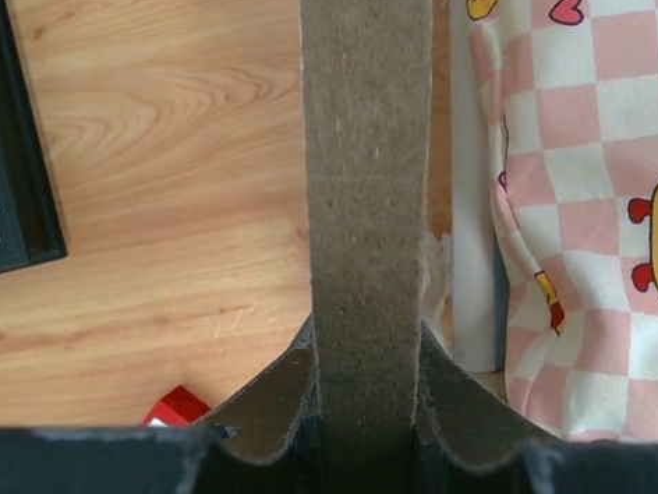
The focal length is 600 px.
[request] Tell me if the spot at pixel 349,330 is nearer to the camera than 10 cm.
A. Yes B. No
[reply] A. Yes
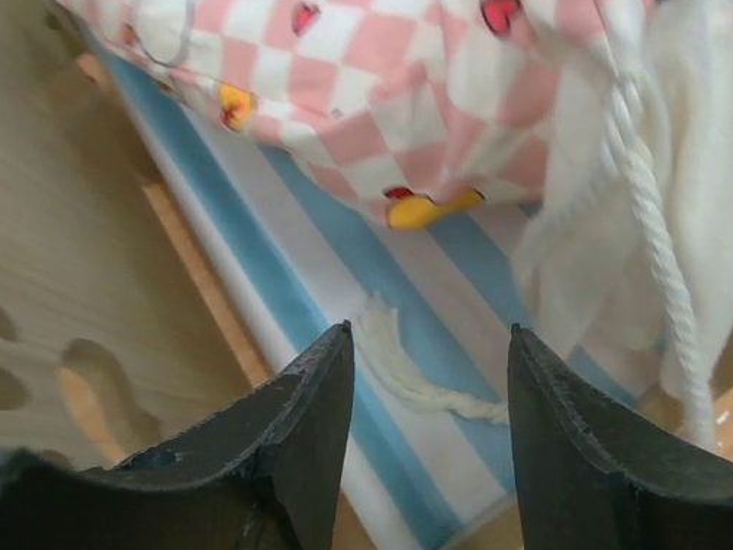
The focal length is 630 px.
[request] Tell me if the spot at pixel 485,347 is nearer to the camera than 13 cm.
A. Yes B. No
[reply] B. No
